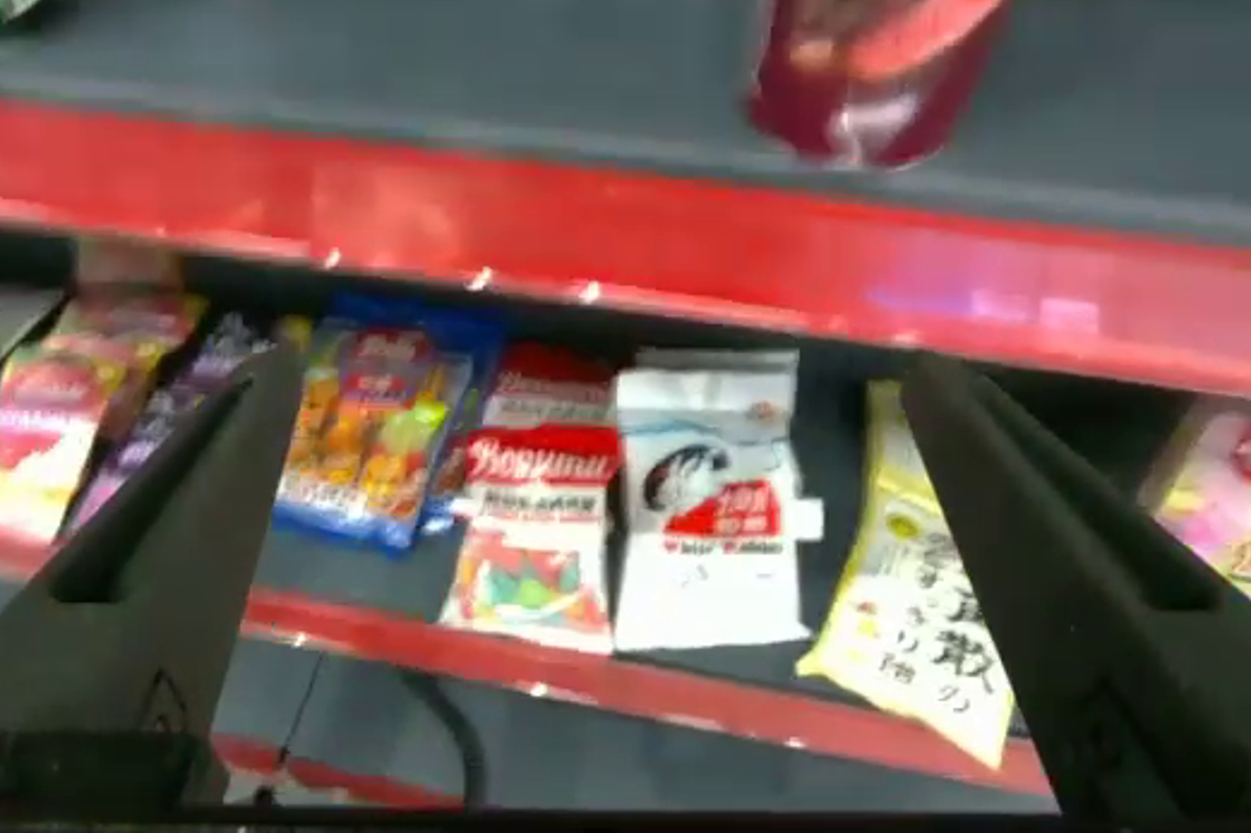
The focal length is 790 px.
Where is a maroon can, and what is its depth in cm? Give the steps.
Location: (872, 56)
Endpoints: (759, 68), (980, 68)
Span in pixels = 980 - 759 = 221 px
True span ≈ 5.7 cm
Depth = focal length × true span / span in pixels = 790 × 5.7 / 221 = 20.4 cm
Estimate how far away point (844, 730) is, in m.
0.553
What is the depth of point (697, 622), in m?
0.566
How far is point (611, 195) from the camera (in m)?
0.235
